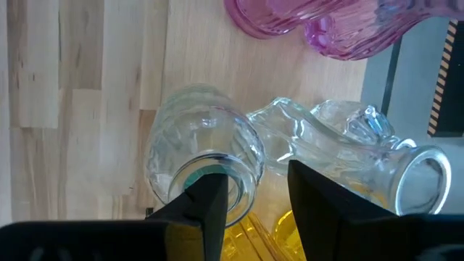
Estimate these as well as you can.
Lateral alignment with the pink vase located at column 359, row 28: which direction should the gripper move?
Right

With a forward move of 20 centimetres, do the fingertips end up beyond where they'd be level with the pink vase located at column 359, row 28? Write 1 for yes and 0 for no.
1

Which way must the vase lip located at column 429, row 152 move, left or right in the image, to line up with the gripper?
Left

